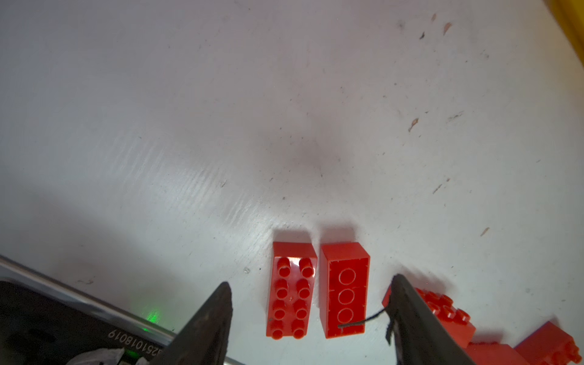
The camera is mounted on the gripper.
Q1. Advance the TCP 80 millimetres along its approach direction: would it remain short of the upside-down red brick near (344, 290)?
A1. No.

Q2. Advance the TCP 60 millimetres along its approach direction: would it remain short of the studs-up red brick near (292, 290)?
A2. No.

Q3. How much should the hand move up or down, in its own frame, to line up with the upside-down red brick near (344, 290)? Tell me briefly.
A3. It's 50 millimetres down in the gripper's frame.

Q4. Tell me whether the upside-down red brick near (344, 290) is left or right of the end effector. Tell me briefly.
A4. Right, judging by the image.

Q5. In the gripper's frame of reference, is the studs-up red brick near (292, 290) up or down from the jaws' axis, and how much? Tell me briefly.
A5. Shift 47 millimetres down.

